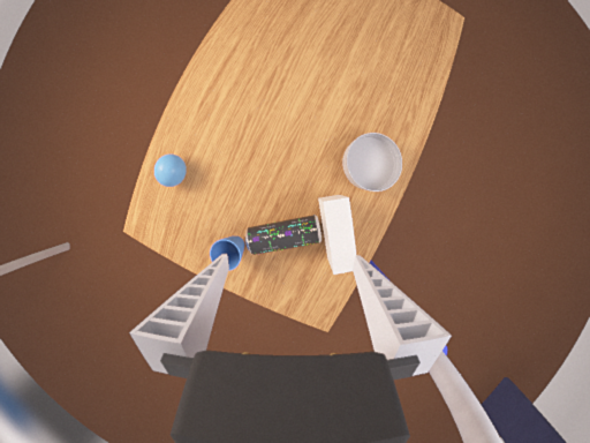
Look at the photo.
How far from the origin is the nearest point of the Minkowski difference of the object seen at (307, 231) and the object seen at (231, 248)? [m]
0.009
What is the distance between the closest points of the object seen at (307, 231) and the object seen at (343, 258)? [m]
0.008
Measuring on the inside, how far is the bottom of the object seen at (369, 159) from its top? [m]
0.037
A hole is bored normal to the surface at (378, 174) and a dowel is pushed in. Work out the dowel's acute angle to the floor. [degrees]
90
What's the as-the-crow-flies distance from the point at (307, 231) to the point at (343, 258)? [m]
0.080
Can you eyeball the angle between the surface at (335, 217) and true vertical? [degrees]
90
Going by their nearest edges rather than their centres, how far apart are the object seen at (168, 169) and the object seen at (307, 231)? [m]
0.159
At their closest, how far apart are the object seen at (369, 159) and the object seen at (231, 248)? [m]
0.229
